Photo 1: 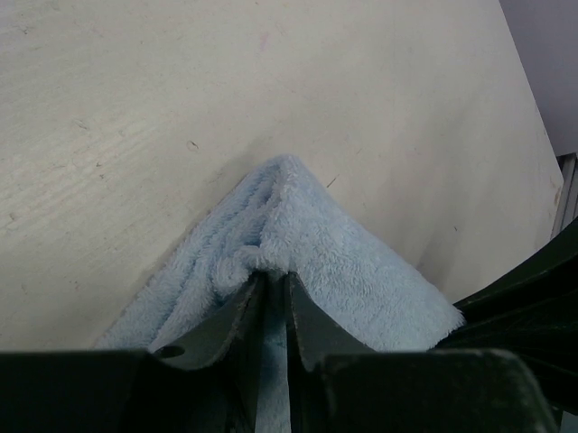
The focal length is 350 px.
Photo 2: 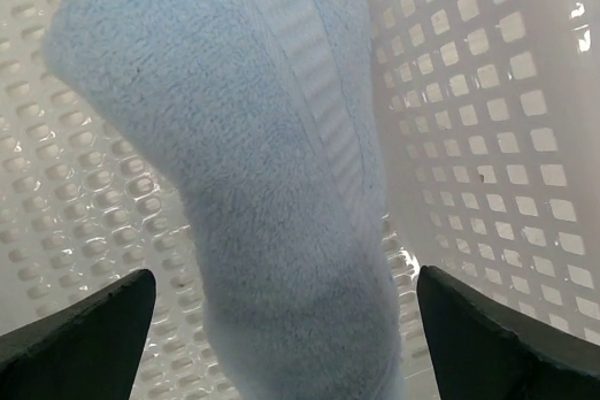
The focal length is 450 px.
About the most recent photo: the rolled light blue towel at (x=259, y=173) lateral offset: 5 mm to the left
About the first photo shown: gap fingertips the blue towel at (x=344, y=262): 31 mm
